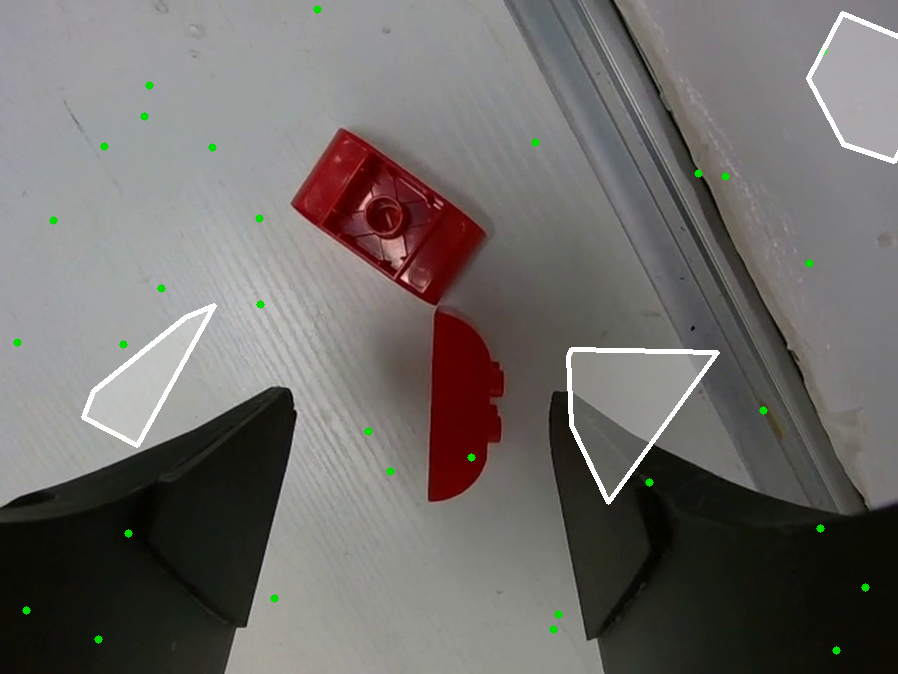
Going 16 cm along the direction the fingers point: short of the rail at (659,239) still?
no
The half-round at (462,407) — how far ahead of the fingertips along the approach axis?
1.6 cm
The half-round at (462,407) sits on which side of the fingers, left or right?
right
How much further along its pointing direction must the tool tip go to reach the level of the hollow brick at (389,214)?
6.6 cm
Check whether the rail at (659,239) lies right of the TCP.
yes
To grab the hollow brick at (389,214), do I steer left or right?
left
